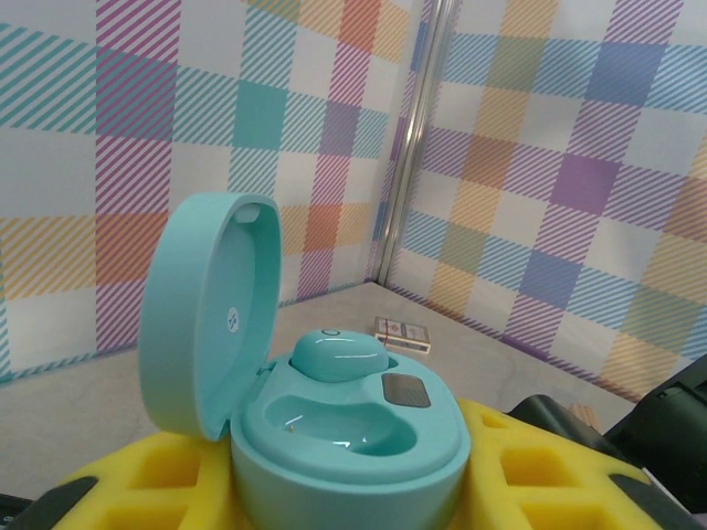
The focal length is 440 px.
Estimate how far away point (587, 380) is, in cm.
76.6
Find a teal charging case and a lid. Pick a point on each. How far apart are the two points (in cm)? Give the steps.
Teal charging case: at (298, 475), depth ~ 5.6 cm
Lid: at (217, 245), depth ~ 5.4 cm
Difference in the image plane ~ 3.1 cm
Depth difference = 5.6 - 5.4 = 0.2 cm
Distance = sqrt(difference in the image plane**2 + depth difference**2) = sqrt(3.1**2 + 0.2**2) = 3.1 cm
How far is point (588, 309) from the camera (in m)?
0.752
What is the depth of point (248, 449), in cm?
6.1
